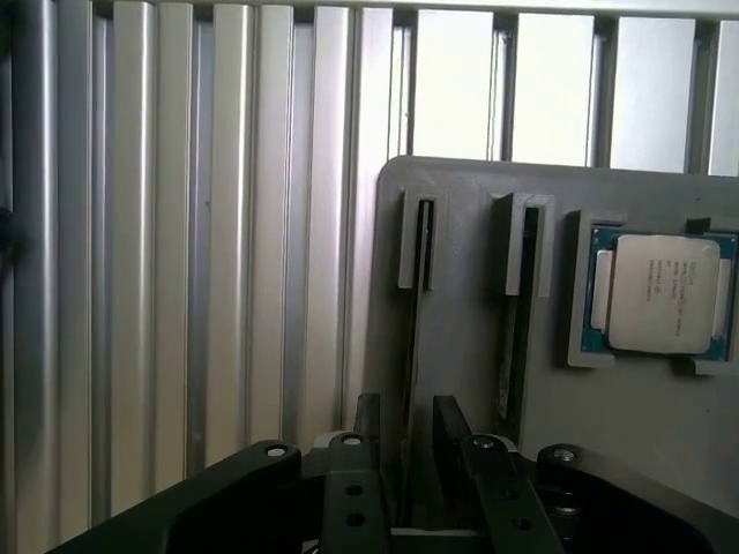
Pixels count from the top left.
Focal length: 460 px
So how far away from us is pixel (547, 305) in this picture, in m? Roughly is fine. I'd say 0.18 m.
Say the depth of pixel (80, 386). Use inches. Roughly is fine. I'd say 7 in.
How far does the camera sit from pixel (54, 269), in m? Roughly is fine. Maybe 0.19 m.
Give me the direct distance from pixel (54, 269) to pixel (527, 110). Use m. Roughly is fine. Around 0.20 m, point to point.
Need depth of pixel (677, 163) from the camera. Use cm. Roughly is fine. Around 18 cm.
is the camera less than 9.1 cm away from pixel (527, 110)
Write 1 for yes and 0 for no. 0
